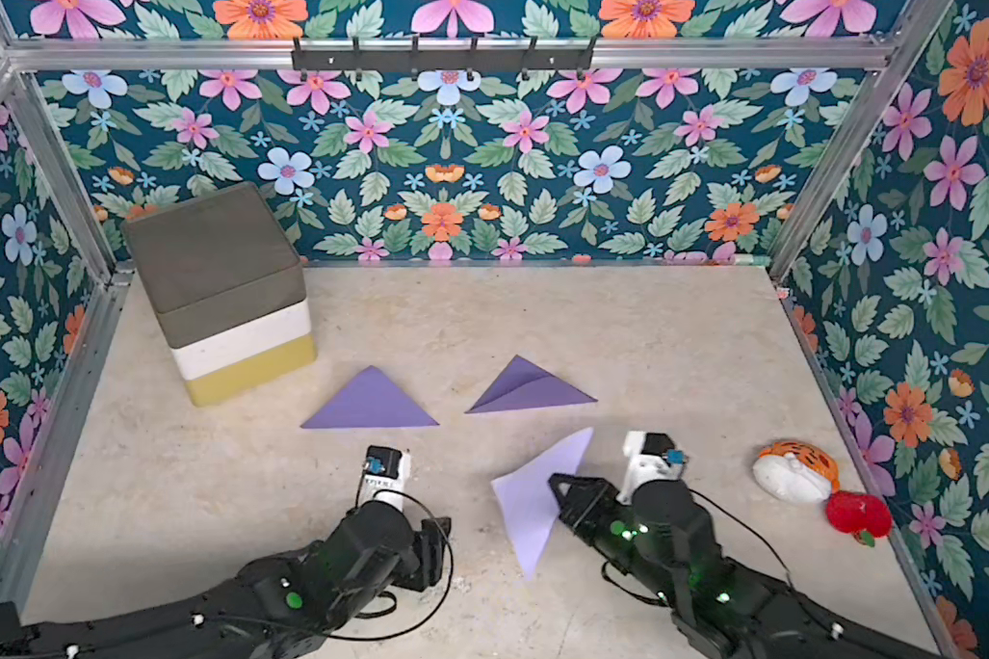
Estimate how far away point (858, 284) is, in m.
1.056
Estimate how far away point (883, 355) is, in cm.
100.9
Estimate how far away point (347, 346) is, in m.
1.123
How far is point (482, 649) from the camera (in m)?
0.833
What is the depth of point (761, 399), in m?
1.059
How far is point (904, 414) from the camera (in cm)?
96.5
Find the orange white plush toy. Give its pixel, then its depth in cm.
(792, 470), 90.7 cm
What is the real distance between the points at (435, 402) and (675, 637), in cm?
43.4
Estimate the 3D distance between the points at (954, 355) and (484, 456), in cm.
60.6
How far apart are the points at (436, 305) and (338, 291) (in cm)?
17.0
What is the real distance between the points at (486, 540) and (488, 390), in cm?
23.8
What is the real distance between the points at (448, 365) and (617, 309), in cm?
30.7
